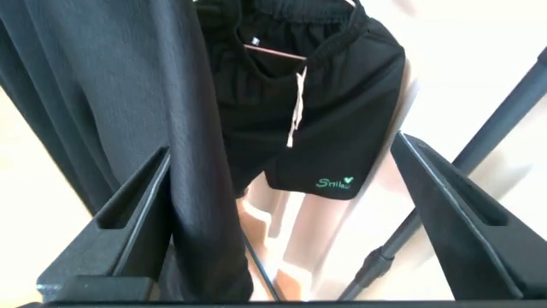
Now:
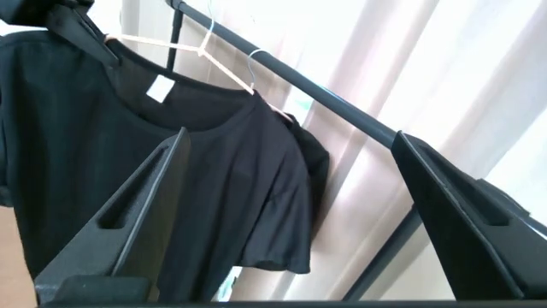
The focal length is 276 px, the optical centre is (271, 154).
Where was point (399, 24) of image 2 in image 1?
out of view
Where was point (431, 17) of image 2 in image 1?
out of view
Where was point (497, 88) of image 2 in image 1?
out of view
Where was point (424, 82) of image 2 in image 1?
out of view
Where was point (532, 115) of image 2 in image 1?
out of view
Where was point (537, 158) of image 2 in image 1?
out of view
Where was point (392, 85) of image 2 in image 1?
out of view
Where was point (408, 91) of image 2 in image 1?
out of view
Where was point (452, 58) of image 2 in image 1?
out of view
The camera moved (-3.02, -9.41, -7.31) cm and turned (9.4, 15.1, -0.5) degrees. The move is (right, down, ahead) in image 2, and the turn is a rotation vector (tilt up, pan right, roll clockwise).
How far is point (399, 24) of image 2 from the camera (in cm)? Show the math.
Same point in image 1: out of view, so can't triangulate
Depth: about 41.4 cm
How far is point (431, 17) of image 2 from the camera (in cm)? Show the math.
Same point in image 1: out of view, so can't triangulate
Depth: about 38.5 cm
